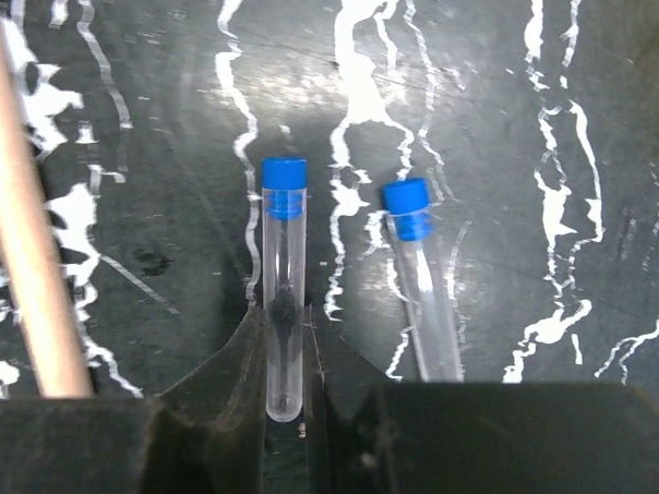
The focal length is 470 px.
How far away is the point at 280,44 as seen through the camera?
138mm

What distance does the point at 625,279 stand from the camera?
160 mm

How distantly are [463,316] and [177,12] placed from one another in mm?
129

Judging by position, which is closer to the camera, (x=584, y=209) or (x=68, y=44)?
(x=68, y=44)

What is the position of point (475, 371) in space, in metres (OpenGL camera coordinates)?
(0.049, -0.043, -0.165)

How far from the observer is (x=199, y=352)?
0.158 meters

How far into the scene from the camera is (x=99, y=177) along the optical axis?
0.143 meters

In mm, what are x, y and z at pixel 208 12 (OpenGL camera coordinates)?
(-35, 68, -135)

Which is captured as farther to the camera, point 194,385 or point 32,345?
point 32,345

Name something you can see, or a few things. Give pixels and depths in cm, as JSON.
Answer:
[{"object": "worktop", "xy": [538, 153], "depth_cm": 15.0}, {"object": "blue-capped tube", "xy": [283, 262], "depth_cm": 14.2}]

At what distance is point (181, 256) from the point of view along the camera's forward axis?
15.0 cm

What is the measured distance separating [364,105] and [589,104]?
2.65 inches

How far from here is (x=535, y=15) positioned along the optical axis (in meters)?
0.141

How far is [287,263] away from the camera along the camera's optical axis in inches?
5.61

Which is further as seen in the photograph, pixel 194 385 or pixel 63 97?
pixel 63 97

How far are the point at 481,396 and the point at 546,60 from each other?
13.8 centimetres

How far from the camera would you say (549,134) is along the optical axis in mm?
149

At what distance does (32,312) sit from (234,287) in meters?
0.063
